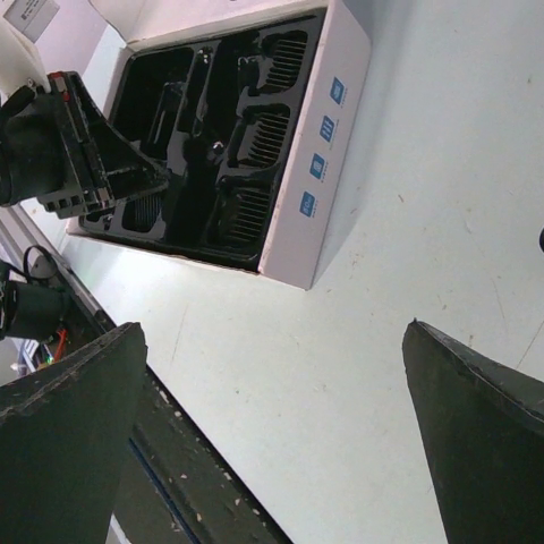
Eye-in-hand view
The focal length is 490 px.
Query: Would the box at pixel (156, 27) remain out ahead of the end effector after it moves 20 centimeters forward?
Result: Yes.
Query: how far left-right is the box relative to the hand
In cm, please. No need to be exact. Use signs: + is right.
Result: -12
